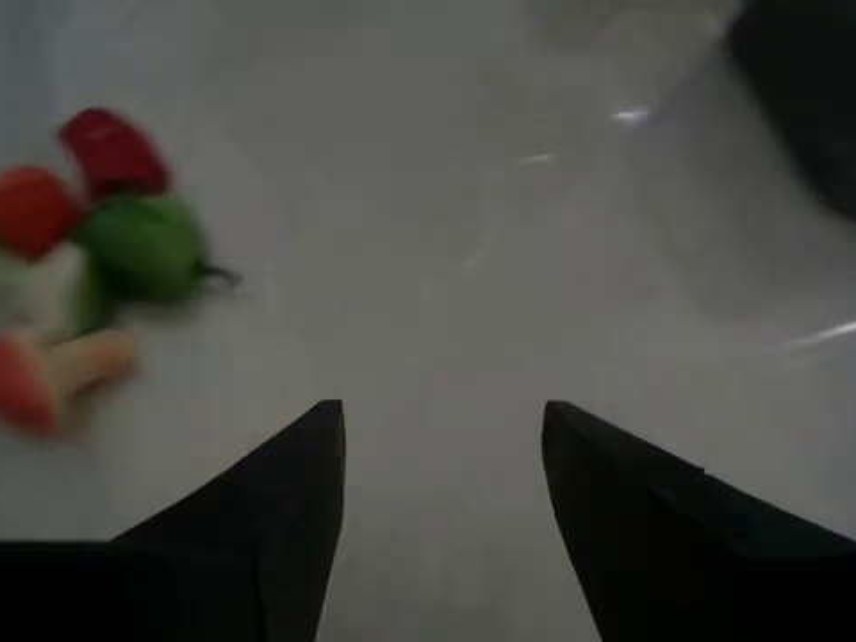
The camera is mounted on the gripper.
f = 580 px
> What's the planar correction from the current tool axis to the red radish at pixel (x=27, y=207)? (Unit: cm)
The gripper should go 11.3 centimetres to the left and 3.0 centimetres up.
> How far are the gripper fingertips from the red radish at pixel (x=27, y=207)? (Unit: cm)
Estimated at 13.3 centimetres.
